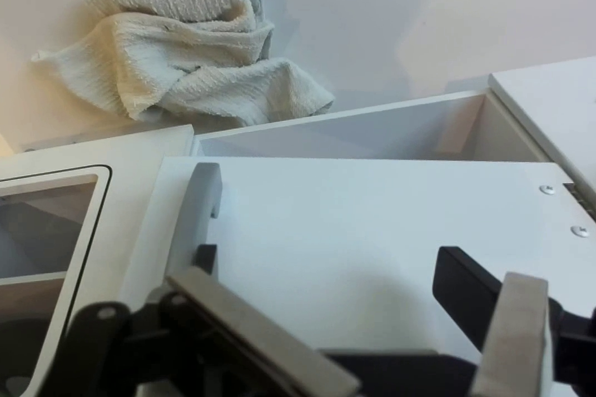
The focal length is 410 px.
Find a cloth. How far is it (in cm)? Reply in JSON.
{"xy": [171, 54], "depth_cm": 33.9}
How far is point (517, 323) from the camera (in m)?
0.098
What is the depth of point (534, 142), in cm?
27.5
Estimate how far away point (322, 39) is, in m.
0.365
